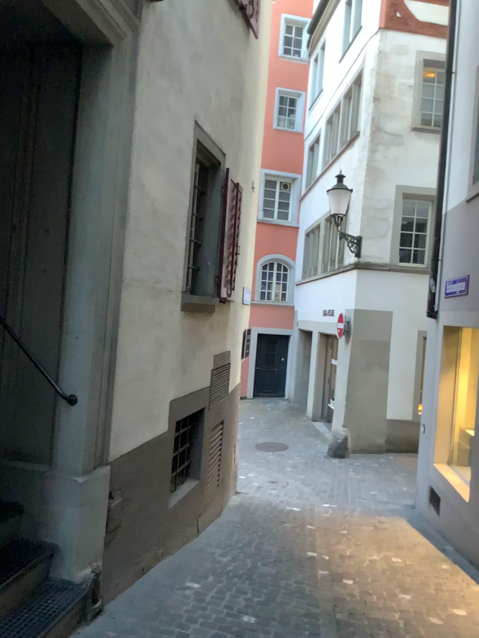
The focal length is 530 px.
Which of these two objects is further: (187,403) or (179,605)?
(187,403)

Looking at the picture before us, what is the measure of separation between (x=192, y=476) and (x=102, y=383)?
7.01 ft

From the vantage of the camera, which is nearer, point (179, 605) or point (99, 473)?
point (99, 473)

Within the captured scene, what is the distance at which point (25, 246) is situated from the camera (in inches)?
121

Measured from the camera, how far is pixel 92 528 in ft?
9.68

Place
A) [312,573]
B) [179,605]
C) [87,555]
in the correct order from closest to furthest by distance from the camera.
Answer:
[87,555] → [179,605] → [312,573]

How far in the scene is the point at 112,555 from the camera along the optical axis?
11.1 feet

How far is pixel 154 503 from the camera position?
361 cm

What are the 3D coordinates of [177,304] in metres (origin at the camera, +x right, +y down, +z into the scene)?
(-0.47, -0.06, 4.03)

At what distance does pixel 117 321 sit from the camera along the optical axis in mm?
3062

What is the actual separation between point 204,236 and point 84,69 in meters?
2.03

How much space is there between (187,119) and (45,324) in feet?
6.37

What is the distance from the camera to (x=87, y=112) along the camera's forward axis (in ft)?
9.64

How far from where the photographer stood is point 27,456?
3.05 meters

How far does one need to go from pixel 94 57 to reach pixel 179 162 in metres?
1.05

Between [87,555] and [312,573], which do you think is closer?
[87,555]

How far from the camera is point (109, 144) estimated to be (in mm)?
2936

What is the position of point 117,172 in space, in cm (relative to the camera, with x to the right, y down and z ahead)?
(-68, -78, 296)

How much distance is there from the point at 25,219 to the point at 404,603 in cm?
374

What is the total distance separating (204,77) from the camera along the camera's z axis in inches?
172

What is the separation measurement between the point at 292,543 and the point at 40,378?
10.2 feet

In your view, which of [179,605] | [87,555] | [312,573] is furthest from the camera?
[312,573]

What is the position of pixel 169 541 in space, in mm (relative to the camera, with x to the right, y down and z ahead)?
(-556, 1850, 4273)
